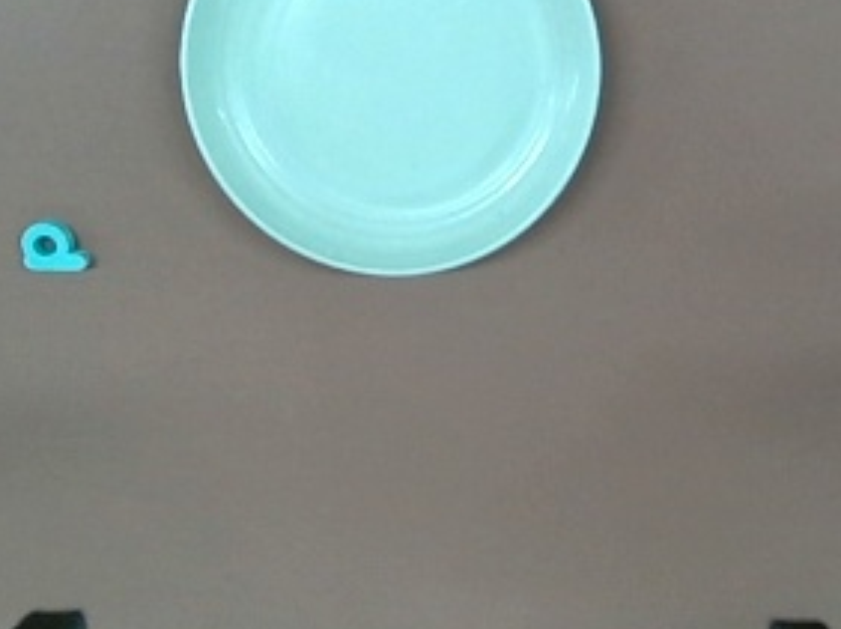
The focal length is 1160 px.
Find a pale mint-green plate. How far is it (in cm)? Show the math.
Position in the image: (392, 40)
Opposite edges: (183, 64), (597, 64)
Apparent size = 597 - 183 = 414 px
True size: about 19.6 cm
Distance = focal length * true size / apparent size = 1160 * 19.6 / 414 = 54.9 cm
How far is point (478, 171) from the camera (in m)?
0.575
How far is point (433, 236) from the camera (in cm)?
57.4
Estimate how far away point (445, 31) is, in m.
0.562
